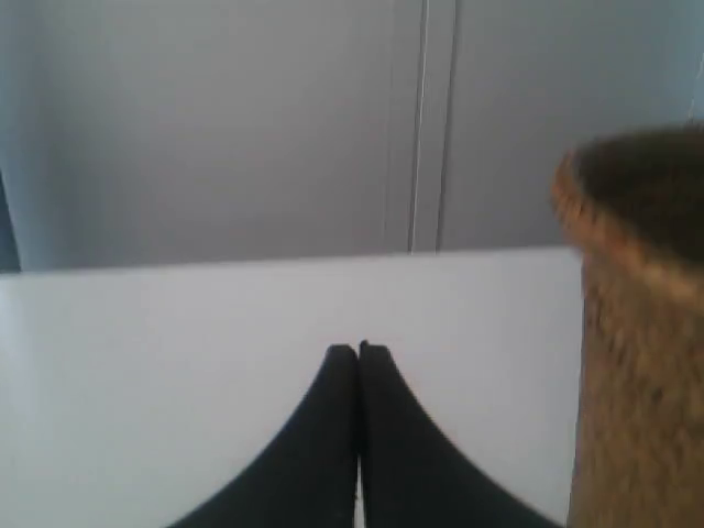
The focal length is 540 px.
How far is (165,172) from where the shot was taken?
2.821 feet

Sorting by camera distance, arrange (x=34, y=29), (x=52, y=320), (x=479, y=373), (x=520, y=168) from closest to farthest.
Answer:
1. (x=479, y=373)
2. (x=52, y=320)
3. (x=34, y=29)
4. (x=520, y=168)

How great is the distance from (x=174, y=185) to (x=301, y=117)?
23.3 cm

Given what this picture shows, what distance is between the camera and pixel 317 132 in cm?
85.0

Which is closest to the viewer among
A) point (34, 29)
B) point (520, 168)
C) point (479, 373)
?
point (479, 373)

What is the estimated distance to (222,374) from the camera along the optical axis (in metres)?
0.514

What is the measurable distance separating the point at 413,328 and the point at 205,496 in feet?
0.959

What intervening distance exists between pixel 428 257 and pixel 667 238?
50.4cm

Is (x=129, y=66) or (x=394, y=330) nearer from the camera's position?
(x=394, y=330)

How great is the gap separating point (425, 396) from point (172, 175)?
568 mm

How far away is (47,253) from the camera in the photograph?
2.917 feet

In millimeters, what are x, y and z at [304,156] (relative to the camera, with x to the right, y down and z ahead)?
(-73, -133, 864)

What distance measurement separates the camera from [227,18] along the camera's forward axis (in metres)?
0.780

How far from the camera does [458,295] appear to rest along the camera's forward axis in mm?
689

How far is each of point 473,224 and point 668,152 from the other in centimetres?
62.1

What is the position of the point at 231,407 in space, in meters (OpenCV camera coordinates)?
(-0.102, 0.145, 0.468)

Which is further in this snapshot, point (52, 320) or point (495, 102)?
point (495, 102)

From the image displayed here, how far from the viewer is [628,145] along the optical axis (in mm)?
292

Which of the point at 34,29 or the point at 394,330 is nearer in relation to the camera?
the point at 394,330

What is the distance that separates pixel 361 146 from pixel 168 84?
303 millimetres

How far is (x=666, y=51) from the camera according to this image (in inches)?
33.20

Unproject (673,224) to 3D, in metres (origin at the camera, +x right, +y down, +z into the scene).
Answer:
(0.190, -0.009, 0.321)

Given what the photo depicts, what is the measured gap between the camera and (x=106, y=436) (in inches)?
17.02
